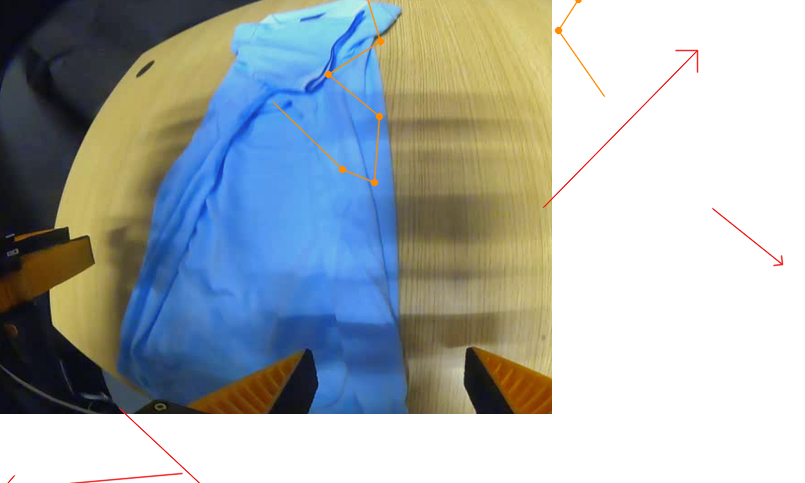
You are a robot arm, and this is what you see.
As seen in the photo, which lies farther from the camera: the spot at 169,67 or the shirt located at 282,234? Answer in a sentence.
Of the two, the spot at 169,67 and the shirt located at 282,234, the farther is the spot at 169,67.
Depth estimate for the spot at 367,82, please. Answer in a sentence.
The camera is separated from the spot at 367,82 by 23.2cm.
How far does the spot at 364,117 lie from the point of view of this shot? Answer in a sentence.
Relative to the camera, the spot at 364,117 sits at a depth of 21.6cm.
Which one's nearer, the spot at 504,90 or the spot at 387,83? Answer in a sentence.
Comparing the spot at 504,90 with the spot at 387,83, the nearer to the camera is the spot at 504,90.
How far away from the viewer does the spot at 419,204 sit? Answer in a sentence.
The range from the camera to the spot at 419,204 is 17.6cm.
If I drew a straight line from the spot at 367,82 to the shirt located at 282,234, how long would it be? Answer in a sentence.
In the real scene, the spot at 367,82 and the shirt located at 282,234 are separated by 16.8cm, point to point.
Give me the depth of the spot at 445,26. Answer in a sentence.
Seen from the camera, the spot at 445,26 lies at a depth of 23.7cm.
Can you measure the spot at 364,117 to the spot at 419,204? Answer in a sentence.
The distance separating the spot at 364,117 and the spot at 419,204 is roughly 9.4cm.
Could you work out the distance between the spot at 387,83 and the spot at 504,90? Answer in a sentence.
The vector from the spot at 387,83 to the spot at 504,90 has a length of 10.7cm.
